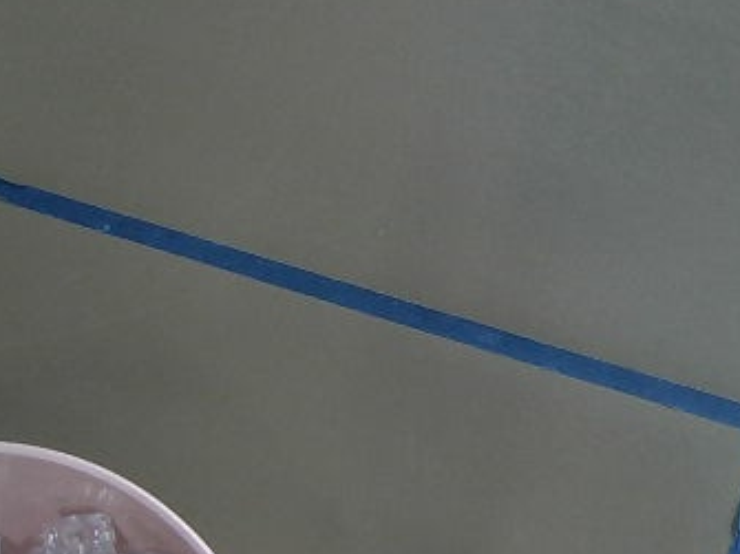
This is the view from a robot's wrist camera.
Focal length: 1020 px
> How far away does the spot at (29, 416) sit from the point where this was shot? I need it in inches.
16.9 in
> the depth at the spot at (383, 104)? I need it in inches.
17.6 in
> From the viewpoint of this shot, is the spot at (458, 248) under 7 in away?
No
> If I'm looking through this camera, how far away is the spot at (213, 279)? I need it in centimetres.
43.6 cm
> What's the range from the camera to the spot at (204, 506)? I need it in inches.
16.2 in
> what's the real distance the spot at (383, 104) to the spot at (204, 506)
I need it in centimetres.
18.5 cm
